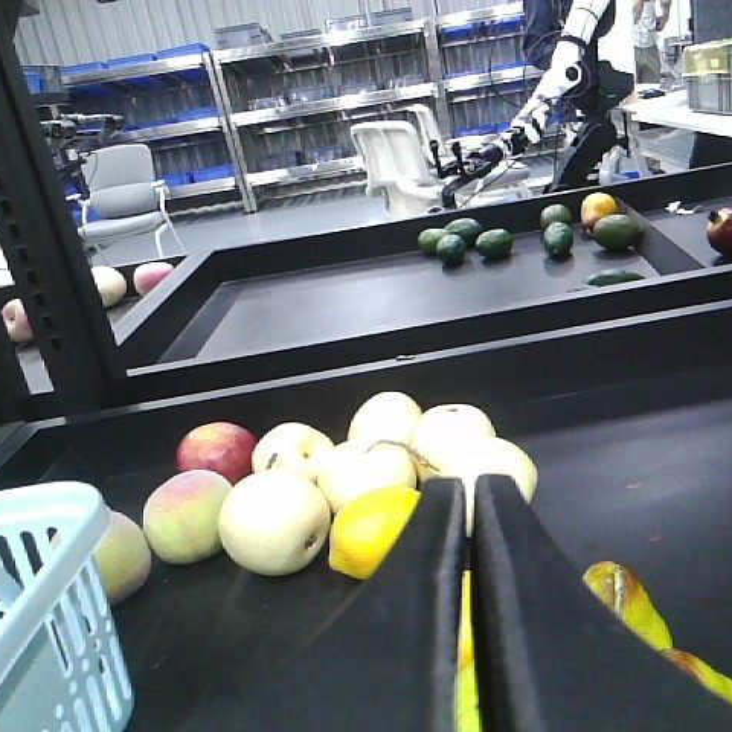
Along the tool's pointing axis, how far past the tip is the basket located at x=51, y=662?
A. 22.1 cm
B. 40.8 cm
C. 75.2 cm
A. 22.1 cm
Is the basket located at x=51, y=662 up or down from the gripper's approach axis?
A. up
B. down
B. down
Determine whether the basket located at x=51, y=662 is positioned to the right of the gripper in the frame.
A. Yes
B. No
B. No
